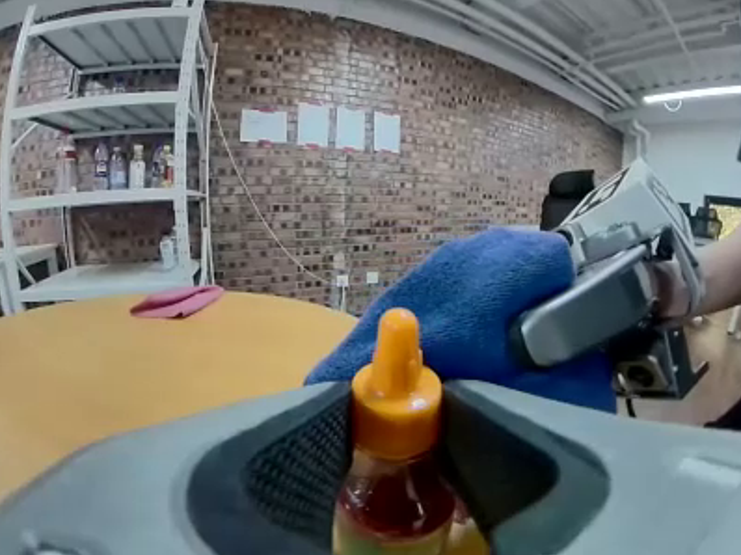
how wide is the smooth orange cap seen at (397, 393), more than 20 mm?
yes
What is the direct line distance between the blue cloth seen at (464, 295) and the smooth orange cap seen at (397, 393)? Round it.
My estimate is 2 in.
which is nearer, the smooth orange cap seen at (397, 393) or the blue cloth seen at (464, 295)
The smooth orange cap is closer.
